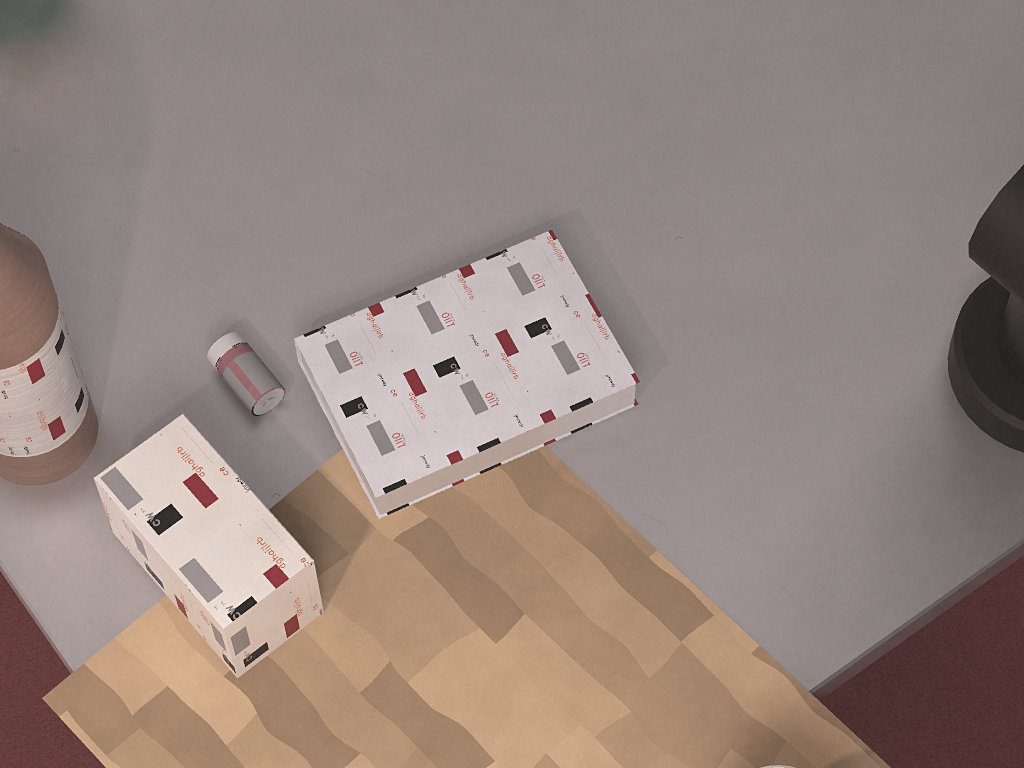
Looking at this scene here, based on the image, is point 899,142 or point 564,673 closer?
point 564,673

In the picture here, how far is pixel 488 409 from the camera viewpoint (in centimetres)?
158.4

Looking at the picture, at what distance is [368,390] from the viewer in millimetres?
1591

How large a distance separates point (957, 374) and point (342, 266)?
1.313 ft

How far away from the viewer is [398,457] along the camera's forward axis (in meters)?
1.57

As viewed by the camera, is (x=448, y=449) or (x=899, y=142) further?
(x=899, y=142)

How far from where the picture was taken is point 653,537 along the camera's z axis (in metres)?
1.58

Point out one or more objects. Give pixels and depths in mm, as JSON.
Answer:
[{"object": "box", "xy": [210, 544], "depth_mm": 1491}]

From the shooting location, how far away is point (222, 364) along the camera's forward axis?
1613 millimetres

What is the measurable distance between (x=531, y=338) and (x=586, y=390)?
0.165 ft

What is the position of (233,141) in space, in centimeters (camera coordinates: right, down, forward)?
(-18.6, -16.2, 171.7)

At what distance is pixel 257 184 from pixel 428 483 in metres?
0.26

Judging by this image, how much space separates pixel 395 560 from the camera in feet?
5.15

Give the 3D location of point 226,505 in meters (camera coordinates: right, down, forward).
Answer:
(-0.167, 0.071, 1.503)

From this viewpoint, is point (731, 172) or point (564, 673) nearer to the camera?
point (564, 673)

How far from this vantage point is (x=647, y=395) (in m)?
1.62

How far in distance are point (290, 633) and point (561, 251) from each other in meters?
0.30

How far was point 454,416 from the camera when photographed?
5.190ft
